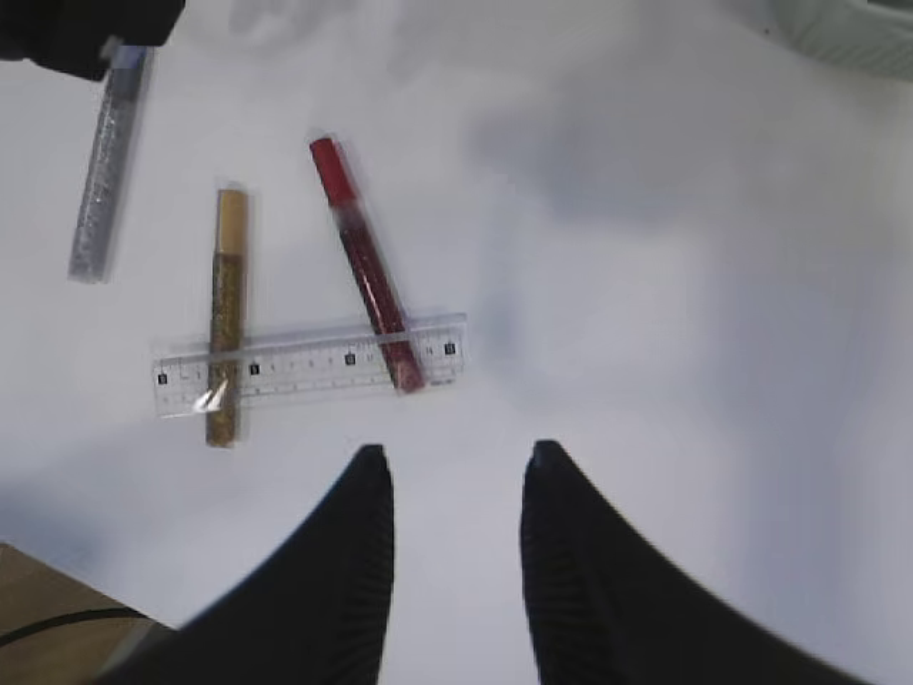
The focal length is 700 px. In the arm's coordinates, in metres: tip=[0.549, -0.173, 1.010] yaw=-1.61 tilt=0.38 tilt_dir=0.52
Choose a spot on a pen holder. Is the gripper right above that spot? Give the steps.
Pen holder: at (853, 34)
Where the gripper would land: (540, 321)
Error right in the picture ~ 0.113 m
Error up in the picture ~ 0.110 m
Picture right, in the arm's axes = (cos(yaw), sin(yaw)) = (cos(-1.61), sin(-1.61)) = (-0.039, -0.999)
Picture up, in the arm's axes = (-sin(yaw), cos(yaw)) = (0.999, -0.039)
Move = error right * picture right + error up * picture up = 0.113 * (-0.039, -0.999) + 0.110 * (0.999, -0.039) = (0.105, -0.117) m
New position = tip + move = (0.549, -0.173) + (0.105, -0.117) = (0.654, -0.290) m
Length of the move = sqrt(0.105**2 + (-0.117)**2) = 0.157 m
Lined up (within 0.02 m)? 0.157 >= 0.02, so no
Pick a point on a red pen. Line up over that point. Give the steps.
Red pen: at (368, 271)
Where the gripper would land: (540, 321)
Error right in the picture ~ -0.083 m
Error up in the picture ~ 0.024 m
Picture right, in the arm's axes = (cos(yaw), sin(yaw)) = (cos(-1.61), sin(-1.61)) = (-0.039, -0.999)
Picture up, in the arm's axes = (-sin(yaw), cos(yaw)) = (0.999, -0.039)
Move = error right * picture right + error up * picture up = -0.083 * (-0.039, -0.999) + 0.024 * (0.999, -0.039) = (0.027, 0.082) m
New position = tip + move = (0.549, -0.173) + (0.027, 0.082) = (0.576, -0.091) m
Length of the move = sqrt(0.027**2 + 0.082**2) = 0.086 m
Already lined up (within 0.02 m)? 0.086 >= 0.02, so no
